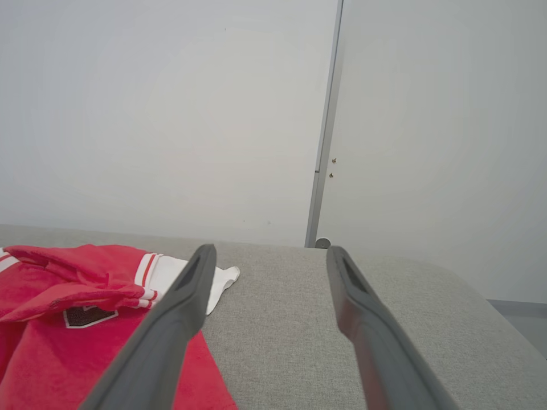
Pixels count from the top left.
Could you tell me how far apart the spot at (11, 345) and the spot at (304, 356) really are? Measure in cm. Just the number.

24.6

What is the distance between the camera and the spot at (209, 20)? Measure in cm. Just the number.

51.3

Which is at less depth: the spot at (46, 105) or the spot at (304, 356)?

spot at (304, 356)

